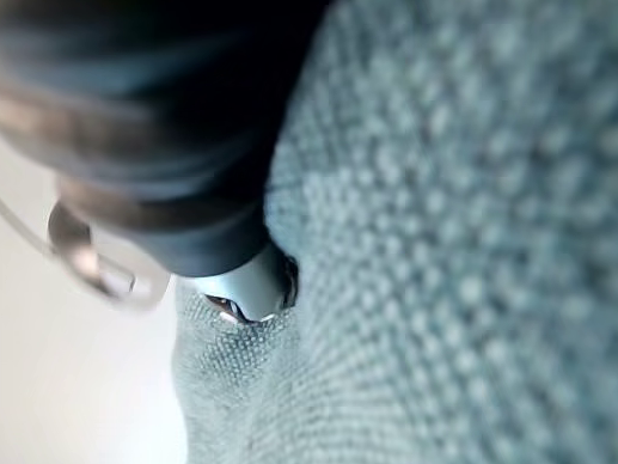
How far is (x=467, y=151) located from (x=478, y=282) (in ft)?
0.058

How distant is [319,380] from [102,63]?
0.228 ft

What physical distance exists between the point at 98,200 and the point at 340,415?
68 mm

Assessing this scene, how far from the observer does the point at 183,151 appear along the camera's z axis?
66 mm

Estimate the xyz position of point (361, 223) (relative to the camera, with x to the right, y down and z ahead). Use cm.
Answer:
(0.9, -0.2, 6.5)

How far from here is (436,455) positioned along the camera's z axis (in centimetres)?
5.8

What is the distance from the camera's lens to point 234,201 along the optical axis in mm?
81

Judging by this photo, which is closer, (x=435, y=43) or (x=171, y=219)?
(x=435, y=43)

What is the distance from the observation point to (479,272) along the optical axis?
0.167ft

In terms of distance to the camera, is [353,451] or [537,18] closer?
[537,18]

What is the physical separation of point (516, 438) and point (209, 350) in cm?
8.4

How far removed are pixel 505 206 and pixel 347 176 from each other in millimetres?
26

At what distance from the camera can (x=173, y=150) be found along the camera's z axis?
65mm

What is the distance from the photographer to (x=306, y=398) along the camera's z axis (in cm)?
8.5

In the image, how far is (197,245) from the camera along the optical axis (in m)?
0.088

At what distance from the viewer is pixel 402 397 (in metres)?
0.063

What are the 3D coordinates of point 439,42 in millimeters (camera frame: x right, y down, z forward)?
(17, -25, 51)

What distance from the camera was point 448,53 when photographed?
0.051 m

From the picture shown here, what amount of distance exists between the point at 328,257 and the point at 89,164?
0.047 m

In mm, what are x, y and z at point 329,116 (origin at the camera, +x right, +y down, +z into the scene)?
(4, -20, 66)

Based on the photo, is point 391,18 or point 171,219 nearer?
point 391,18
